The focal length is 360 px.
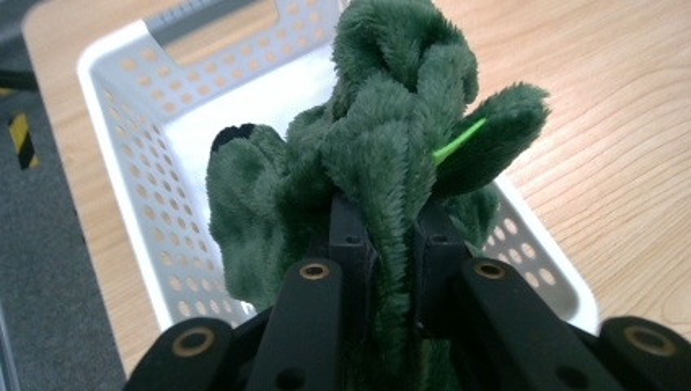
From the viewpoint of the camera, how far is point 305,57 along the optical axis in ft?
0.93

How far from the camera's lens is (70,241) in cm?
89.0

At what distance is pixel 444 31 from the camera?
0.312 feet

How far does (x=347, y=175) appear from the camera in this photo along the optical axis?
0.09 m

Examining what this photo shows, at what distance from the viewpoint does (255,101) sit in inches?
10.82

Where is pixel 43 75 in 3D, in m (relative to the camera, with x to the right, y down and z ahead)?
(-0.260, -0.103, 0.302)

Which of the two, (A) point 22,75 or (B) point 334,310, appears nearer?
(B) point 334,310

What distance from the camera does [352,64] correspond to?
0.10m

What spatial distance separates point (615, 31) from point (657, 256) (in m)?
0.17

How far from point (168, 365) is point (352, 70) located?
8.3 centimetres

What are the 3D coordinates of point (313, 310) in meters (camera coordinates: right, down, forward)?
(-0.006, 0.020, 0.061)

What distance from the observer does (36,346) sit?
2.726 feet

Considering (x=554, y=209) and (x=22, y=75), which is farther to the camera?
(x=22, y=75)

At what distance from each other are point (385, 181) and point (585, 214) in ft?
0.70

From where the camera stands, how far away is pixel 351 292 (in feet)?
0.26

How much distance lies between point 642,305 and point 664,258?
1.36 inches

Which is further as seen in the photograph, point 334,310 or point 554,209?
point 554,209

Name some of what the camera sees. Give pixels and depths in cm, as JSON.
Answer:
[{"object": "dark green plush toy", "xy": [391, 139], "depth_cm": 8.5}, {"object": "white perforated basket", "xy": [123, 106], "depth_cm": 22.5}, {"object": "yellow-black striped marker", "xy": [23, 139], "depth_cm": 98.6}]
